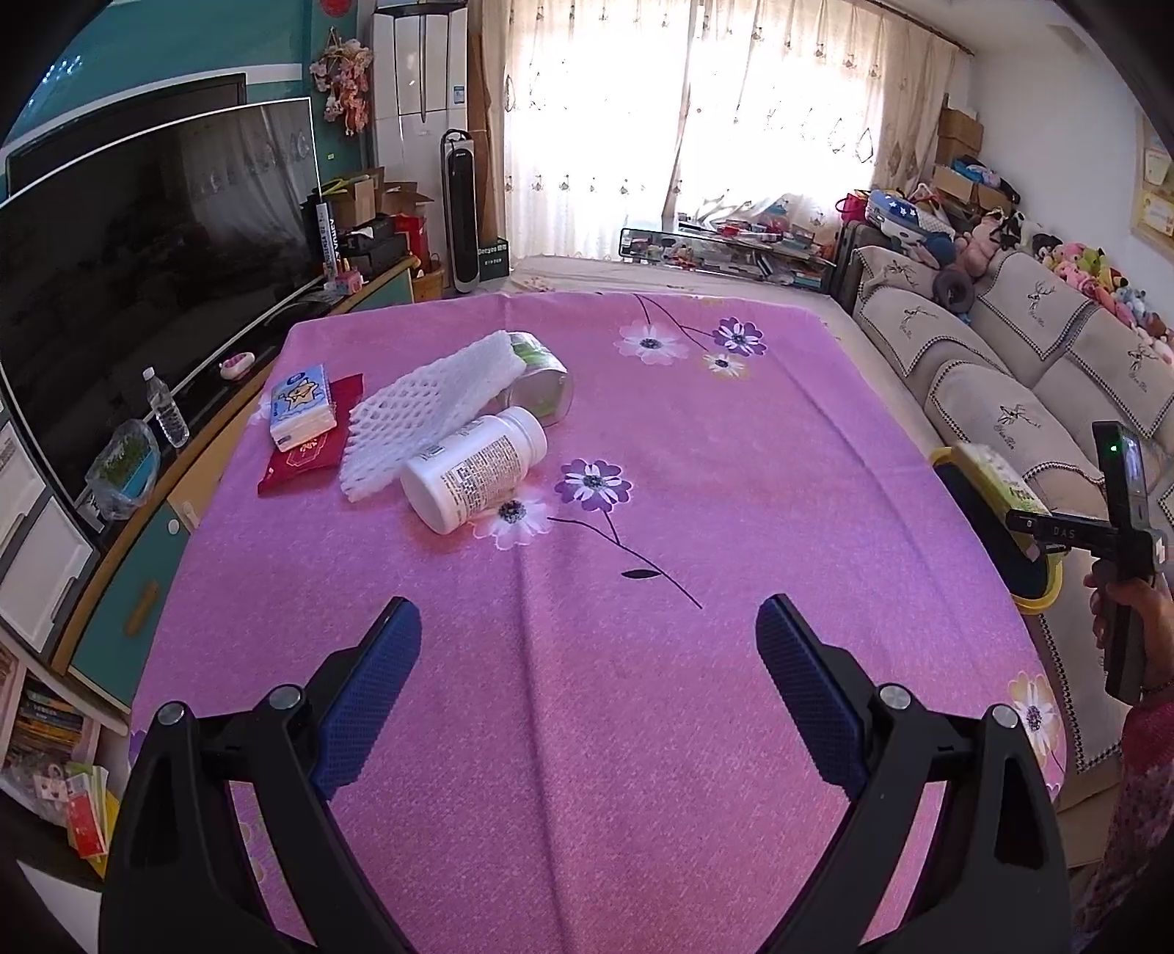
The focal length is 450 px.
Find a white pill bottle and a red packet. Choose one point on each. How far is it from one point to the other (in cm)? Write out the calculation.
White pill bottle: at (474, 470), depth ≈ 23.7 cm
Red packet: at (309, 456), depth ≈ 29.1 cm
Offset across the image ≈ 14.5 cm
Depth offset = 29.1 - 23.7 = 5.4 cm
Total distance = √(offset across the image² + depth offset²) = √(14.5² + 5.4²) = 15.5 cm
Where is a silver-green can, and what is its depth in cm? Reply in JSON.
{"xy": [544, 382], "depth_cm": 30.2}
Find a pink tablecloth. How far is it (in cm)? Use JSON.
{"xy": [588, 734], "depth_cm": 17.7}
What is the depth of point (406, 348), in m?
0.39
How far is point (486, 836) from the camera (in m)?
0.14
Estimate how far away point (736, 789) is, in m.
0.16
